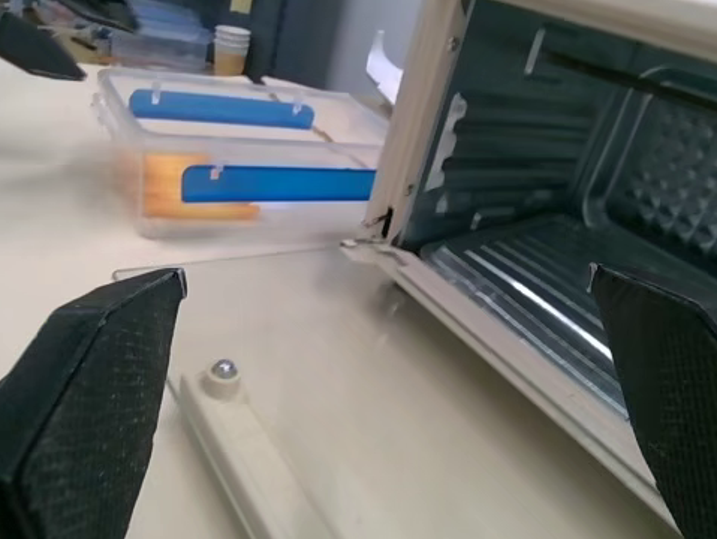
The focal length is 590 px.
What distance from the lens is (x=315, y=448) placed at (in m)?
0.235

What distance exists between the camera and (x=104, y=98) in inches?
14.25

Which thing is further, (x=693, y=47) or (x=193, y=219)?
(x=193, y=219)

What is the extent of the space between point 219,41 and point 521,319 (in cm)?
92.5

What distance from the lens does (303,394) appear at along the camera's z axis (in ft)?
0.857

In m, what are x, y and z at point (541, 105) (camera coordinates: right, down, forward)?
(0.110, -0.099, 0.348)

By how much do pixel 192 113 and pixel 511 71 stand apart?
0.241 meters

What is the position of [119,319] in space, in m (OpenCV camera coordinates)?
(-0.031, 0.006, 0.076)

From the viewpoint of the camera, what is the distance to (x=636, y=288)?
3.42 inches

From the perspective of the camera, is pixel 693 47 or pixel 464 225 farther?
pixel 464 225

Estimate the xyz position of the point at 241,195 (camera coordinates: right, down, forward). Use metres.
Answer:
(-0.067, -0.043, 0.338)

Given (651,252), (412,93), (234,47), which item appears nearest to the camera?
(412,93)

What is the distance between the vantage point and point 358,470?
22.9 centimetres

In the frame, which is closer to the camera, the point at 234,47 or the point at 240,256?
the point at 240,256

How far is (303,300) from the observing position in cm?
33.1

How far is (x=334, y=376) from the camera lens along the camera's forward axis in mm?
276

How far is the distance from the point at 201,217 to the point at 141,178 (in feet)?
0.167

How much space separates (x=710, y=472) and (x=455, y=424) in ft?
0.645

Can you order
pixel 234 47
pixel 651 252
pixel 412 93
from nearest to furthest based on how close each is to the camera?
1. pixel 412 93
2. pixel 651 252
3. pixel 234 47

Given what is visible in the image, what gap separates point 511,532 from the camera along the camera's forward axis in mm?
216

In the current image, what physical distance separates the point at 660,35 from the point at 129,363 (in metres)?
0.211

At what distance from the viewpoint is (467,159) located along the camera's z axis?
32.9 cm

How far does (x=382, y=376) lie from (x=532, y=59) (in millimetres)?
191
